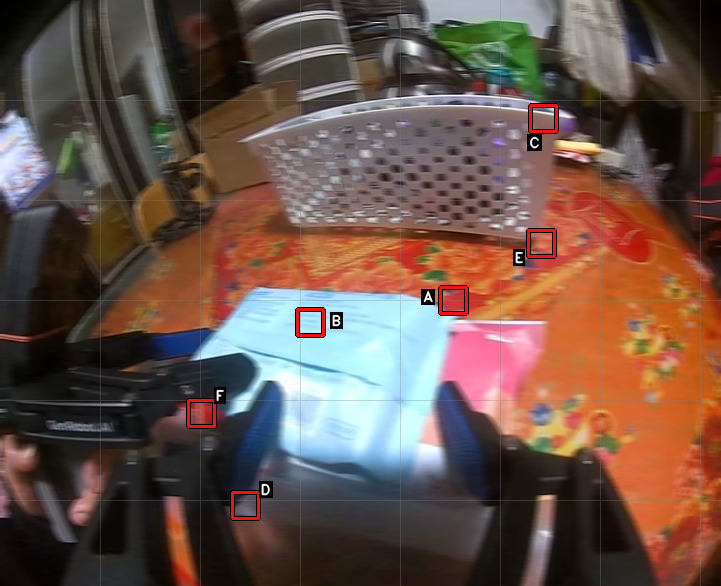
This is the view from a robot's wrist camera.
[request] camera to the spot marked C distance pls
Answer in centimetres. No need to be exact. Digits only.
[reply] 13
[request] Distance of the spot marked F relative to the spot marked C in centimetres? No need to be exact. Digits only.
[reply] 31
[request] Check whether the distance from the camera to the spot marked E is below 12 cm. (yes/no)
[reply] no
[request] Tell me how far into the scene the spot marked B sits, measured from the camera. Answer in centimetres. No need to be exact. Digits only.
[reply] 14
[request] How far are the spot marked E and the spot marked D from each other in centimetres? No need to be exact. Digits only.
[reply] 31
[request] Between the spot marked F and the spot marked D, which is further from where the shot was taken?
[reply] spot marked F
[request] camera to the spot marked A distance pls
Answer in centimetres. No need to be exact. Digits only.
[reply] 20
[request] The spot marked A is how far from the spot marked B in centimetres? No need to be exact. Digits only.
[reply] 11
